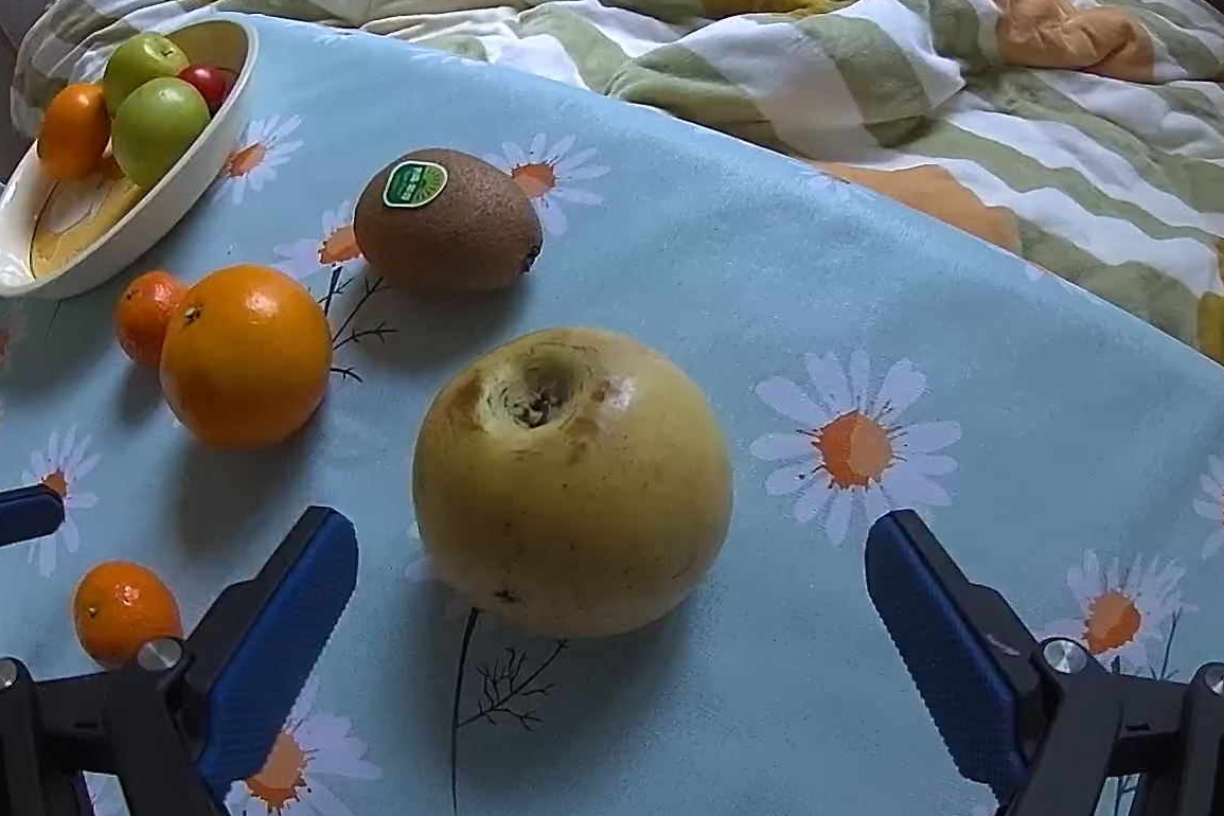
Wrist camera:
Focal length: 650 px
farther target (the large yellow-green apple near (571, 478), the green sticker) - the green sticker
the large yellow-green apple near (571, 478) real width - 6.6 cm
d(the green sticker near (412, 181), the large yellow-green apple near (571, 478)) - 12.1 cm
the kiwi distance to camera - 19.1 cm
